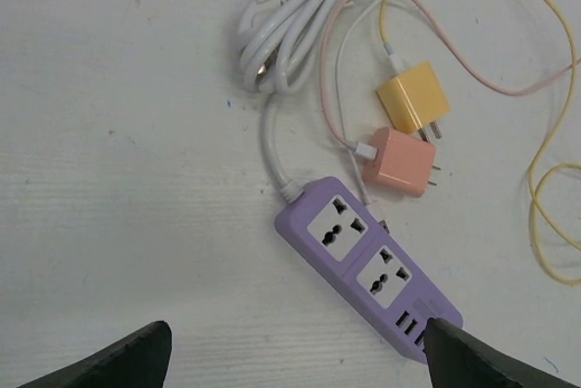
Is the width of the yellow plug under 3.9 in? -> Yes.
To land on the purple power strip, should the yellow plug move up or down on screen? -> Down.
